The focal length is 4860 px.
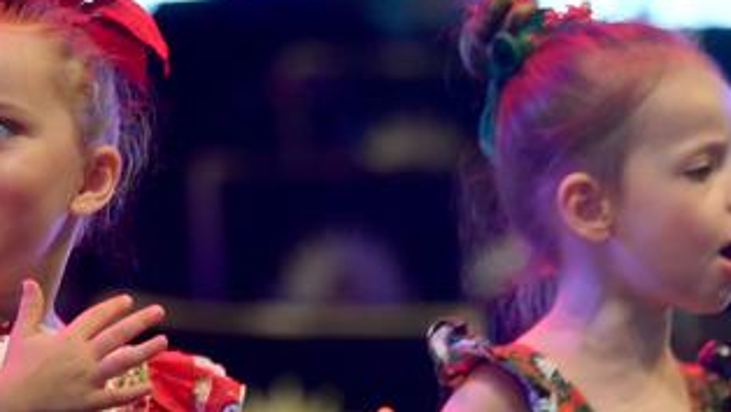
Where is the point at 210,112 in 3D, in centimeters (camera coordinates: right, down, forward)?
(-42, -26, 1333)

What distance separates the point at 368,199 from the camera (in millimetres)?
10880

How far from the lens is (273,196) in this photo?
1095 centimetres

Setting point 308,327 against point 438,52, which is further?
point 438,52

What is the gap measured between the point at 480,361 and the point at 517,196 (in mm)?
288

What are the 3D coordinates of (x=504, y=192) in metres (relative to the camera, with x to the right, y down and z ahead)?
(0.16, -0.02, 5.52)

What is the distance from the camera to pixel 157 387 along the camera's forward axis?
4.86 m

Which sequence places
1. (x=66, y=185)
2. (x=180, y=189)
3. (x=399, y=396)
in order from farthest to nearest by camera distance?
1. (x=180, y=189)
2. (x=399, y=396)
3. (x=66, y=185)

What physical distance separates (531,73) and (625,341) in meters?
0.32

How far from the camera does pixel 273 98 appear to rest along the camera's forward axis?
1329 cm

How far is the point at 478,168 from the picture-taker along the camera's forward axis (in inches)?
223

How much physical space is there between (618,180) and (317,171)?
5.64 meters

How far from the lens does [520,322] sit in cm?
575

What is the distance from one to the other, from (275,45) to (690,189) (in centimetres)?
851

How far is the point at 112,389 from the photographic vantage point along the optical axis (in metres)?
4.29

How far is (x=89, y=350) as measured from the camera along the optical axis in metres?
4.23

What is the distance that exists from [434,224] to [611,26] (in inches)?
213

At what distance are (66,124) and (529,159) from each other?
2.81 feet

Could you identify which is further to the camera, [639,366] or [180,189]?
[180,189]

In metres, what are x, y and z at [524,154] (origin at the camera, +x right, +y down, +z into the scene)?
(0.18, -0.06, 5.43)

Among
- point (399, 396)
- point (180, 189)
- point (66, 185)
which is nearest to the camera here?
point (66, 185)

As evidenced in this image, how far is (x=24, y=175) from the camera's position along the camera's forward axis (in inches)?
180
